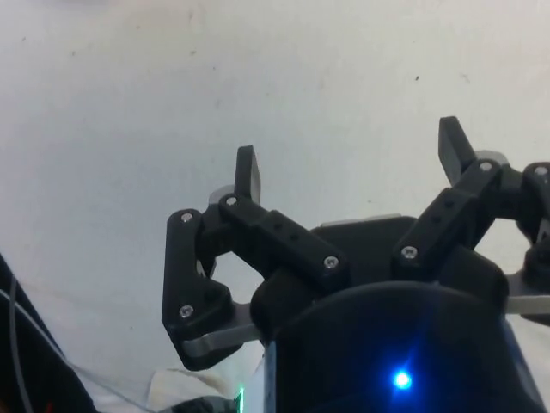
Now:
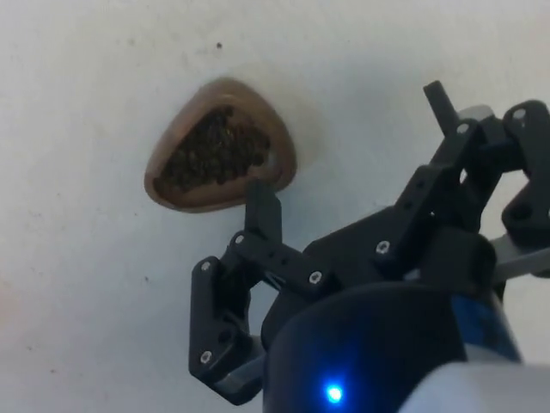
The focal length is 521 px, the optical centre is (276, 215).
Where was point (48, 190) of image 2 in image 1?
out of view
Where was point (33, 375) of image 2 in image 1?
[172, 52]
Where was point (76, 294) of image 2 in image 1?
out of view
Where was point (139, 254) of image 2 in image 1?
out of view
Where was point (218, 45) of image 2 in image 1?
out of view
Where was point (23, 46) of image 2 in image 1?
out of view
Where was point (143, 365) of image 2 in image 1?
[272, 82]
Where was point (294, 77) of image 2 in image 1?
out of view
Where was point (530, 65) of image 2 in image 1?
out of view
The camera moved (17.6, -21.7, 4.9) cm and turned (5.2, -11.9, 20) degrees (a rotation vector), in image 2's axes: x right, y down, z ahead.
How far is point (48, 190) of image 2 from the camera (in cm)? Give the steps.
In image 1: out of view, so can't triangulate
Depth ≈ 34.1 cm
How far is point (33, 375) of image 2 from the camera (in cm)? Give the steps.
In image 1: (172, 52)
Lens distortion: small
Without the rotation = (172, 52) rotated by (-5.2, 11.9, -20) degrees = (242, 130)
Parallax in y = 130 - 375 = -245 px
Pixels from centre = 130 - 215 = -85 px
Depth = (focal length × move down - pixels from centre × move ahead) / parallax = (521 × (-21.7) - (-85) × 4.9) / (-245) = (-11305.7 - (-416.5)) / (-245) = -10889.2 / (-245) = 44.4 cm
